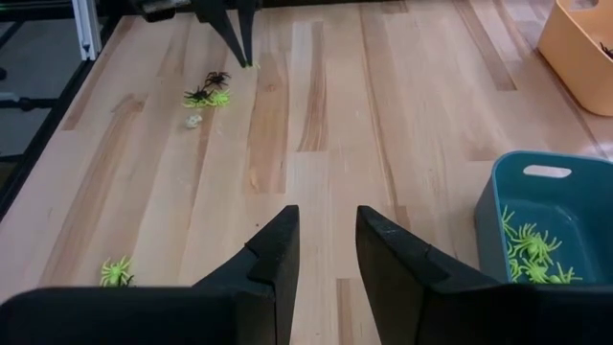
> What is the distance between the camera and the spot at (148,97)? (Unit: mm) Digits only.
381
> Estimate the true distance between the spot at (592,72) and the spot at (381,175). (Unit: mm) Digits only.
238
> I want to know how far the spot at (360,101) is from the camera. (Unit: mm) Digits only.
358
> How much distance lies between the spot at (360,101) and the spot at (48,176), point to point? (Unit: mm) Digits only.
345
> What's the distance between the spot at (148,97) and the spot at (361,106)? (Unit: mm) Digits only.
258
